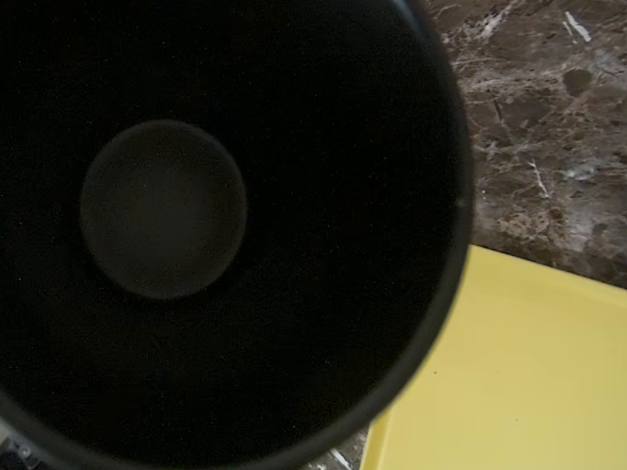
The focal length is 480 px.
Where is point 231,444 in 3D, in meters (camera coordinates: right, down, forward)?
(-0.013, 0.029, 0.076)

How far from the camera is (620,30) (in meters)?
0.32

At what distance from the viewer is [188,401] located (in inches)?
3.75

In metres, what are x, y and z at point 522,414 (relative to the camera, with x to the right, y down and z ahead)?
(0.119, 0.098, 0.342)

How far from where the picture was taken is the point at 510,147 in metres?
0.36

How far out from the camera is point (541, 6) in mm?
357

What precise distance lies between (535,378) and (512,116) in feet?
0.52

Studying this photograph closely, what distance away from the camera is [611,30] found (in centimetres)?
32.6

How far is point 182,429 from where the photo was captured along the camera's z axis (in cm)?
8.2

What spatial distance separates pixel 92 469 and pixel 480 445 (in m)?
0.34

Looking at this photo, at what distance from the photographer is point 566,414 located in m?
0.33

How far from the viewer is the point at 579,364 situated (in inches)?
12.69

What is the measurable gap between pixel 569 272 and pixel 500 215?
0.05m

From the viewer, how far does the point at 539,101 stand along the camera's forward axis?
0.35m

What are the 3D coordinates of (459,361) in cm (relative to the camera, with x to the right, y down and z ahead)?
(9.3, 7.8, 37.3)
